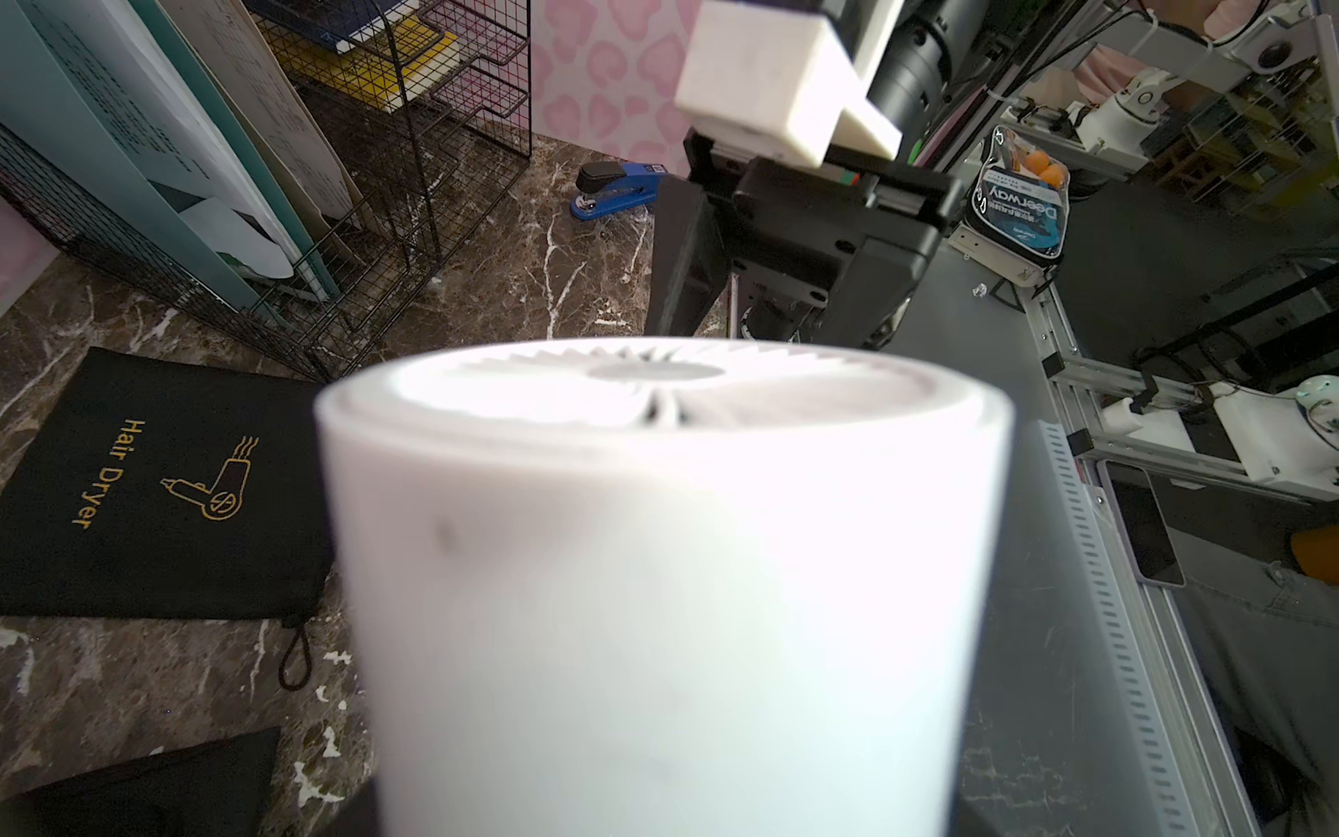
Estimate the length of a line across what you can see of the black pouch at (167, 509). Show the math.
Actual size ≈ 20.9 cm
Opposite edges: (153, 617), (188, 366)
Size in pixels = sqrt((188 - 153)^2 + (617 - 366)^2) = 253 px
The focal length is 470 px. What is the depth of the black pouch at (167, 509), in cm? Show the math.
Distance = focal length * actual size / size in pixels = 470 * 20.9 / 253 = 38.8 cm
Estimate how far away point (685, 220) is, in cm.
18.0
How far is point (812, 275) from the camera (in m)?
0.201
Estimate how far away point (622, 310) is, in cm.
59.3
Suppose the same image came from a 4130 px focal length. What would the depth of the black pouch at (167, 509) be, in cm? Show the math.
Distance = focal length * actual size / size in pixels = 4130 * 20.9 / 253 = 341.2 cm
